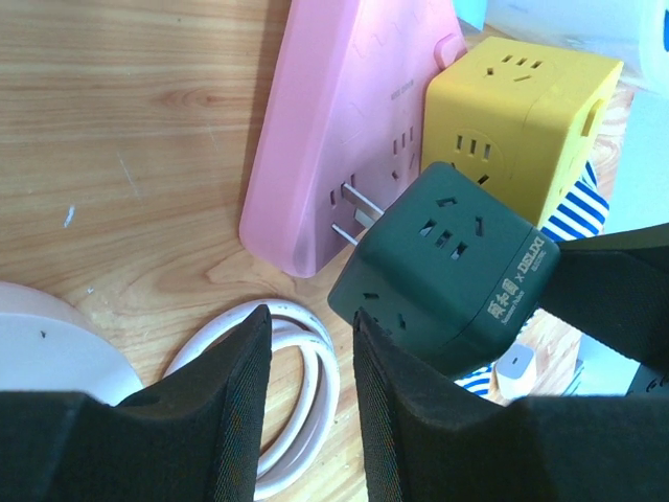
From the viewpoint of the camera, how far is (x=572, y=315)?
0.629ft

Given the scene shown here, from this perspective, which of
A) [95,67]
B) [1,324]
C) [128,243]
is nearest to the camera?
[1,324]

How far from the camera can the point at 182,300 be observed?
17.5 cm

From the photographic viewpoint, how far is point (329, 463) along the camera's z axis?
0.281 metres

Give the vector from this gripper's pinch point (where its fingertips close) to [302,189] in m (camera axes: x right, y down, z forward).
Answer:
(-0.003, -0.042, 0.012)

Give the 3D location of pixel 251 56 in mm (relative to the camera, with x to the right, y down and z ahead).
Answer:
(-32, -74, 172)

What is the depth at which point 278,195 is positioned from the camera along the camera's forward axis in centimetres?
16.6

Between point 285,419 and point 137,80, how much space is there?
17.8 centimetres

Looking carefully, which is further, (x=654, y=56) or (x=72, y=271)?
(x=654, y=56)

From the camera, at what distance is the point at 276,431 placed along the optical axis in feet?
0.776

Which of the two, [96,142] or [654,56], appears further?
[654,56]

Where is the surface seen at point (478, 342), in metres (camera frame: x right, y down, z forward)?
(0.044, 0.028, 0.139)

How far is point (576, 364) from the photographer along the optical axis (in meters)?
0.764

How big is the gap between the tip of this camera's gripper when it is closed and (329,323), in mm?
100

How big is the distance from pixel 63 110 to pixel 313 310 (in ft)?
0.476

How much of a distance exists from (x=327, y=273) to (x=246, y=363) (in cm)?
14.3

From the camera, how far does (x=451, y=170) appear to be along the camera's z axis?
166 millimetres

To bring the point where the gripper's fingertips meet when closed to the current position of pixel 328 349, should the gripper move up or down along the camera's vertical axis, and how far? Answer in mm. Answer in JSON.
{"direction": "down", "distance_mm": 31}

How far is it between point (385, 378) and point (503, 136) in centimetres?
12.9

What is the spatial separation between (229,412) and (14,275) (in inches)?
3.85

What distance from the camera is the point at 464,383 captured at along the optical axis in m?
0.362

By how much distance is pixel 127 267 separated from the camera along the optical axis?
15.5 centimetres

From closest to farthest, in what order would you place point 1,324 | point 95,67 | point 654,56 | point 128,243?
1. point 1,324
2. point 95,67
3. point 128,243
4. point 654,56

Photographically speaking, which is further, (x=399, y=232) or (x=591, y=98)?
(x=591, y=98)

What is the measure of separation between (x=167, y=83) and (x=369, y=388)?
0.397ft

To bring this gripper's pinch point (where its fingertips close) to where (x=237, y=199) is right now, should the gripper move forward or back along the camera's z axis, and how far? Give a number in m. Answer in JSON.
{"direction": "forward", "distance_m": 0.034}

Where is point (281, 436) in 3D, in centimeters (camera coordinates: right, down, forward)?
(-2.8, 9.8, 23.5)
